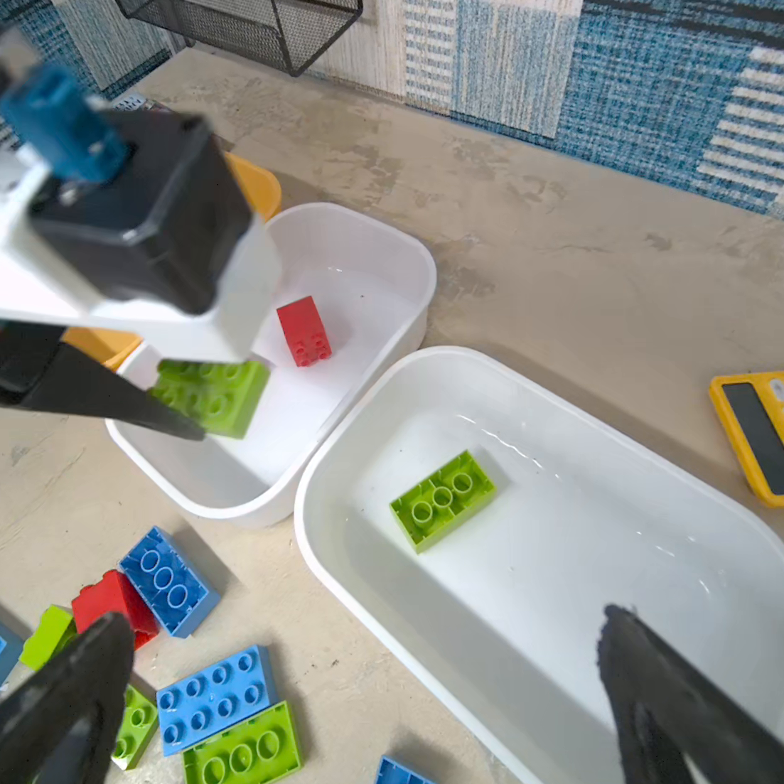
Looking at this image, which object is closer to the gripper's fingertips: the lime green studded plastic brick at (455,492) or the lime green lego at (210,391)?
Answer: the lime green lego
Please indicate whether the robot's gripper is to the left or right of the red lego at (304,332) in the image.
Answer: right
To place the lime green studded plastic brick at (455,492) at the red lego at (304,332), would a person move it down or up in the picture?
Answer: up
How does the red lego at (304,332) compare with the lime green lego at (210,391) in distance from the camera? Answer closer or farther.
Answer: farther
